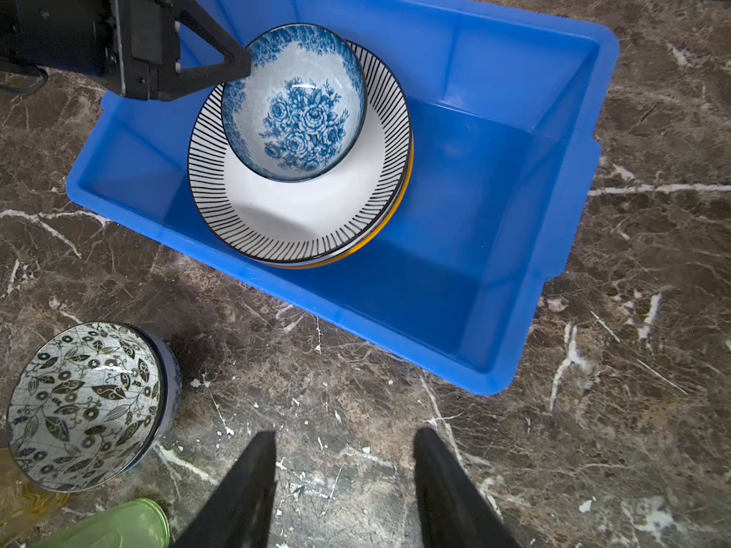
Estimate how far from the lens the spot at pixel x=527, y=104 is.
27.8cm
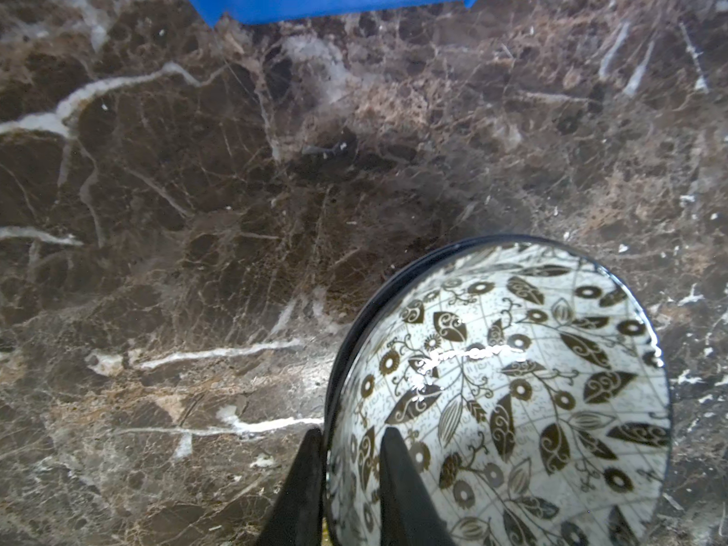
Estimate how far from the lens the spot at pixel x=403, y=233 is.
15.1cm
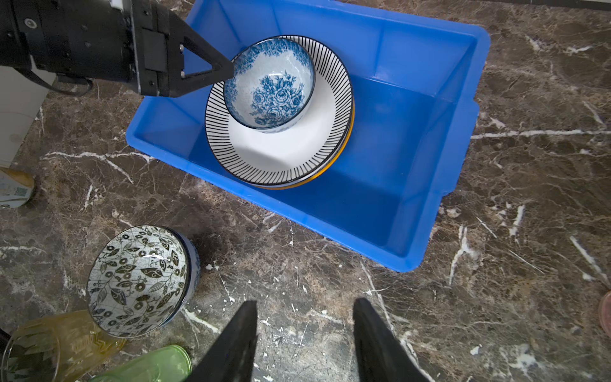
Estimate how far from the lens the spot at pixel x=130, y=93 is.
41.6cm
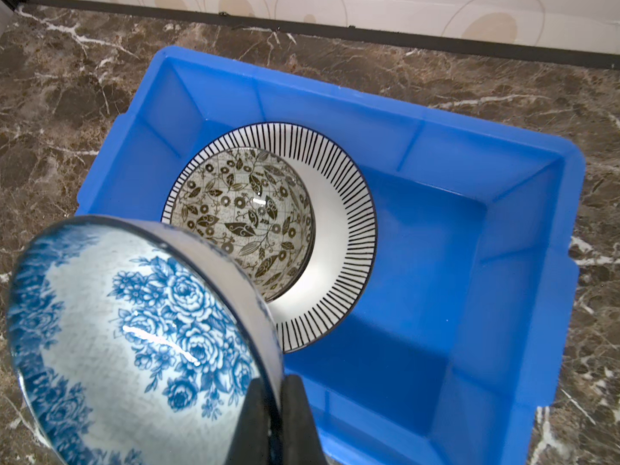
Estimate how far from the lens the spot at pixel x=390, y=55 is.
36.0cm
